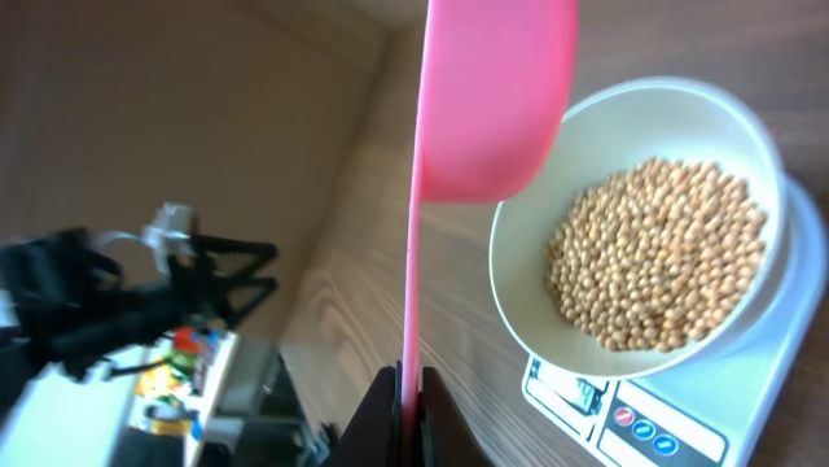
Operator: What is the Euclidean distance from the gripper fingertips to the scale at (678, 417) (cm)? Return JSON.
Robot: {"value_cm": 23.1}
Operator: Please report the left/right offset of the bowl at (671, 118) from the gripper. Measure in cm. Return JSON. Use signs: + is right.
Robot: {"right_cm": 14.7}
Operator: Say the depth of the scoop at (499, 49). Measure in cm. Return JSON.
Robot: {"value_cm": 10.1}
